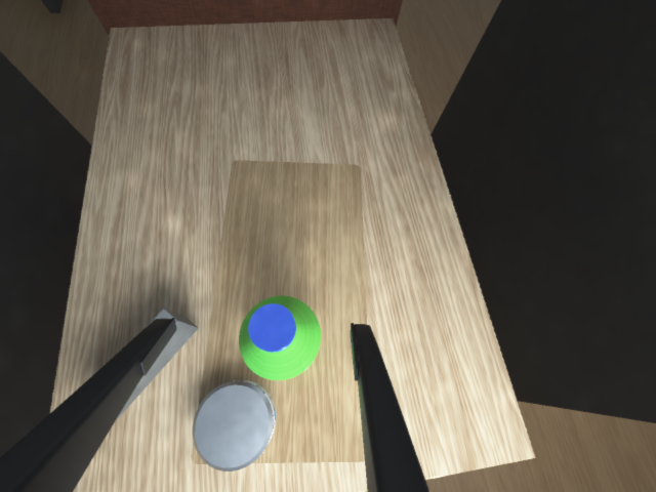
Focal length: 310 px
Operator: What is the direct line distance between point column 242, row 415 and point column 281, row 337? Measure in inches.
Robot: 8
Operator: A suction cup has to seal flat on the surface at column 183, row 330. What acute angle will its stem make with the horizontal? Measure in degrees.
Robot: 0
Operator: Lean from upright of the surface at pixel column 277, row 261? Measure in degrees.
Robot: 90
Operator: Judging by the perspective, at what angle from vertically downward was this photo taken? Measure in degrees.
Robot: 22
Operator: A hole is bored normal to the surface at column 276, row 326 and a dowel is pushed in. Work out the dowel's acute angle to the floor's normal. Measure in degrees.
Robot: 0
